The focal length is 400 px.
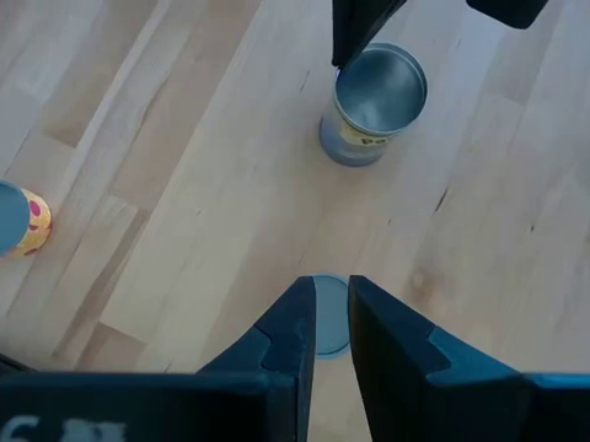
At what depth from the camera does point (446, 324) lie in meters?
0.358

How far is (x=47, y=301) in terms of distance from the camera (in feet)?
1.141

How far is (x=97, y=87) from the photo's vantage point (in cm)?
38.0

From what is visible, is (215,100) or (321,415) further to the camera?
(215,100)

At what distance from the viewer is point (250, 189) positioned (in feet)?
1.213

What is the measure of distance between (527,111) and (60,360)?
0.493 meters

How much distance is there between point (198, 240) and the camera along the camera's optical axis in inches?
14.22

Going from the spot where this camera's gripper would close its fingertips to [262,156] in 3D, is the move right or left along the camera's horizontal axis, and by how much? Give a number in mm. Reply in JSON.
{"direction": "left", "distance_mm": 40}

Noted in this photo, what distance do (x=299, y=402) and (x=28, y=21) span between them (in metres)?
0.473

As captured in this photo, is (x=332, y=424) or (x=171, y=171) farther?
(x=171, y=171)

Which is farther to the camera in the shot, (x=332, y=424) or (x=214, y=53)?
(x=214, y=53)

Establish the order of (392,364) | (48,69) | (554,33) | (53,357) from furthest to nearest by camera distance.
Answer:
(554,33) → (48,69) → (53,357) → (392,364)

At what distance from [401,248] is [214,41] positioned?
270 millimetres

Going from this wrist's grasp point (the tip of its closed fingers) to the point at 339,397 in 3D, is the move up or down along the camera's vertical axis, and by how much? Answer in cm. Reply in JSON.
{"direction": "down", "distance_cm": 13.4}

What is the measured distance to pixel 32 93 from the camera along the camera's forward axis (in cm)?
37.6

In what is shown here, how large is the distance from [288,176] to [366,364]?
0.977ft

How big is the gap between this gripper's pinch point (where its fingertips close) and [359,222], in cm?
26.5

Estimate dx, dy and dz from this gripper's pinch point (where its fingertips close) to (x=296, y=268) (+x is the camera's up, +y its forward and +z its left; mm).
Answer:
(-23, 251, 7)

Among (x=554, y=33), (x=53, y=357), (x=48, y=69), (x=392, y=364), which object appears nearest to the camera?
(x=392, y=364)

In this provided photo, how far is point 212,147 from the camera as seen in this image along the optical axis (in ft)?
1.229

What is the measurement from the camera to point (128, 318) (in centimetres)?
34.8

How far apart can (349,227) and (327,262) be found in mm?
38

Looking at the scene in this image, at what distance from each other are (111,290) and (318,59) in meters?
0.292

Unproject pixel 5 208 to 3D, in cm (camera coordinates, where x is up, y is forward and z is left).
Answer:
(1.1, 32.8, 24.3)

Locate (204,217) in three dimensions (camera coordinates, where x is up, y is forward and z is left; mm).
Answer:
(3, 364, 83)

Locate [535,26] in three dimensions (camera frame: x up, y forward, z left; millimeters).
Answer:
(199, 407, -245)

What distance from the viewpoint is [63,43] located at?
385 millimetres
